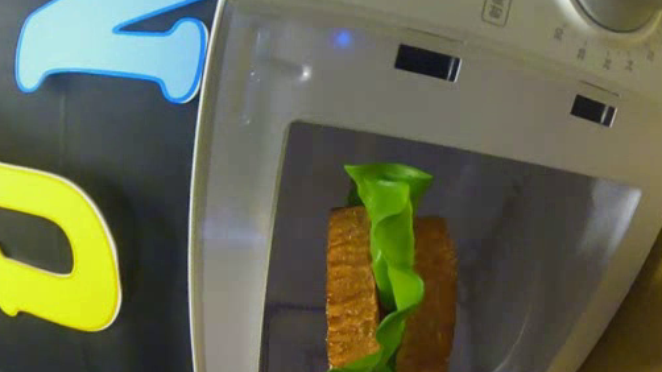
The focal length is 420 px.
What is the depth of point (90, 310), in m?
0.509
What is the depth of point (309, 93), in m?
0.129
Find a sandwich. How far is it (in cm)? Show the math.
Position in the image: (391, 257)
Opposite edges: (326, 312), (453, 331)
Size in the image = √((453 − 326)² + (331 − 312)²) = 128 px
Physical size ≈ 3.8 cm
Distance = focal length × physical size / size in the image = 420 × 3.8 / 128 = 12.5 cm
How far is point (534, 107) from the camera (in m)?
0.148
